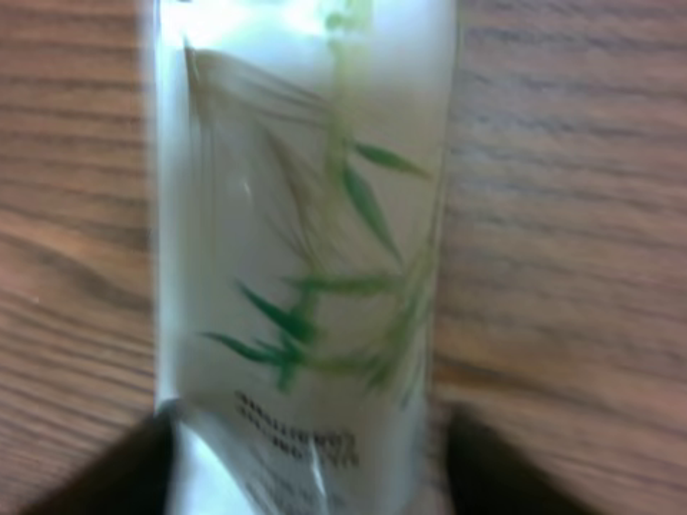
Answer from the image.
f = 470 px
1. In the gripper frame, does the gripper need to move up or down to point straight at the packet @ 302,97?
up
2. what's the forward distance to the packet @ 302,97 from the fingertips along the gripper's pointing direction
1 inch
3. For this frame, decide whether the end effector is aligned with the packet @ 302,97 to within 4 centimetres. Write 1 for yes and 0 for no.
0
